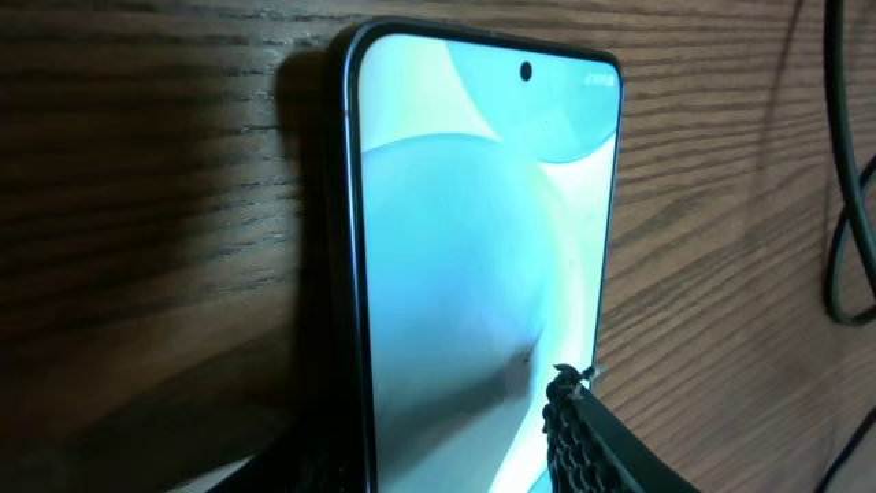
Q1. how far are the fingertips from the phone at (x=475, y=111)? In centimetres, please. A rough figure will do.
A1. around 6 cm

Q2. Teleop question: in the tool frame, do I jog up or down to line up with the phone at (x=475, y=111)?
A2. up

